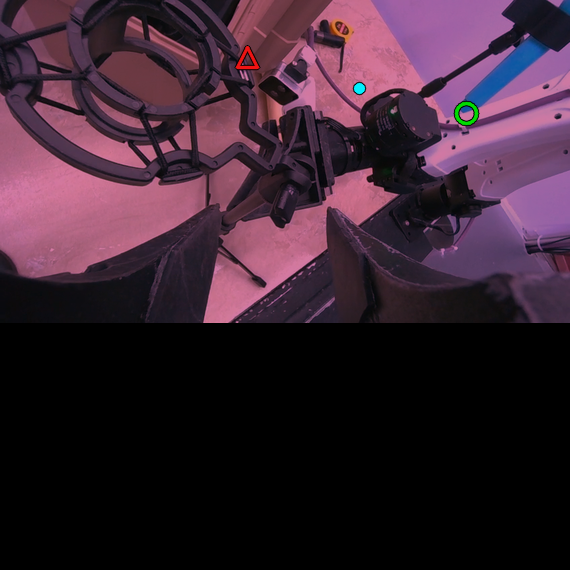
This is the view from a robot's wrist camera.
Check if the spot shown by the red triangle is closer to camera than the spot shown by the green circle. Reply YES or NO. YES
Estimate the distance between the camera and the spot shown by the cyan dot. Roughly 0.661 metres.
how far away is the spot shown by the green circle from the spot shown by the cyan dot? Approximately 0.352 metres.
